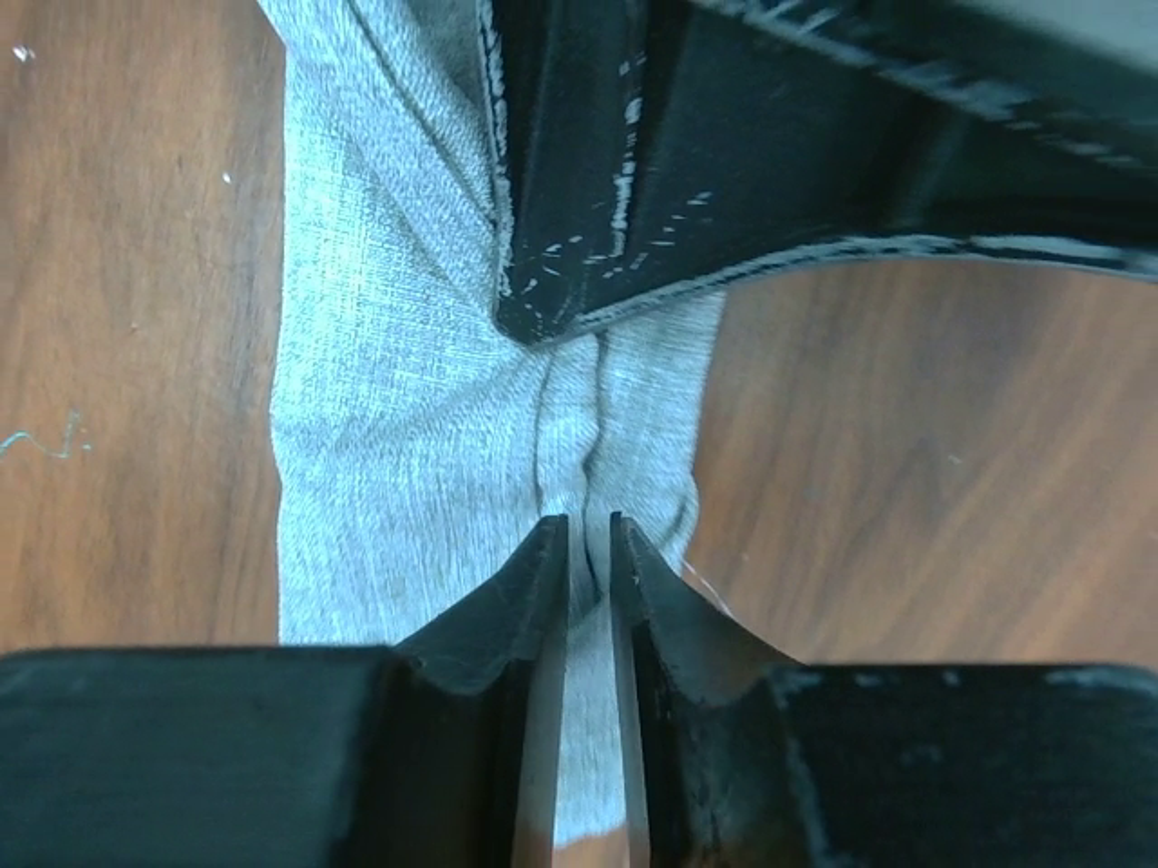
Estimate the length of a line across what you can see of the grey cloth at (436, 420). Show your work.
Actual size ≈ 9.2 cm
Endpoints: (274, 424), (697, 415)
Size in the image = √((697 − 274)² + (424 − 415)²) = 423 px
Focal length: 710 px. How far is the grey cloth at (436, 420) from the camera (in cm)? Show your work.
Distance from the camera = focal length × actual size ÷ size in the image = 710 × 9.2 ÷ 423 = 15.4 cm
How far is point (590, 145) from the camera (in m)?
0.110
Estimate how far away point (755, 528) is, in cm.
17.6
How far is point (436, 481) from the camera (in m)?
0.145
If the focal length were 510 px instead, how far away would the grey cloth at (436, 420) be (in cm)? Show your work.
Distance from the camera = focal length × actual size ÷ size in the image = 510 × 9.2 ÷ 423 = 11.1 cm
